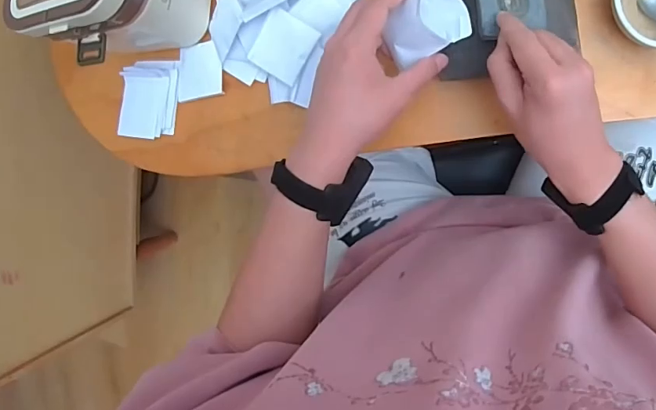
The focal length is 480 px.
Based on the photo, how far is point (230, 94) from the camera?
0.554 metres

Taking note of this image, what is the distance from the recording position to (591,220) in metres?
0.359

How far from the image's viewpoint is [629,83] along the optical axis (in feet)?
1.412

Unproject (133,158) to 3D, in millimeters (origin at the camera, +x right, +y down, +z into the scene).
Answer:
(-255, -57, 585)

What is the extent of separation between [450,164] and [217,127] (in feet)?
1.112

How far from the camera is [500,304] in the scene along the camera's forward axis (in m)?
0.363

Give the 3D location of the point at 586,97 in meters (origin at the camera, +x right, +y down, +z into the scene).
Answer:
(0.192, -0.082, 0.317)

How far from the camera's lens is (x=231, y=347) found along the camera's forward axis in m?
0.423

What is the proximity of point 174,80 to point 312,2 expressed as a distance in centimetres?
19.6

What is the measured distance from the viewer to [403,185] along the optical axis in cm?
63.2

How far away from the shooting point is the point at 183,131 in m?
0.567

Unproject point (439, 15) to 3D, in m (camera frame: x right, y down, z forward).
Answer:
(0.093, -0.166, 0.390)

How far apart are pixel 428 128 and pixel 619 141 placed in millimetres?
237

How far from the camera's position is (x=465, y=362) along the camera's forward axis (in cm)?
29.5

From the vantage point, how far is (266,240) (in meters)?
0.430
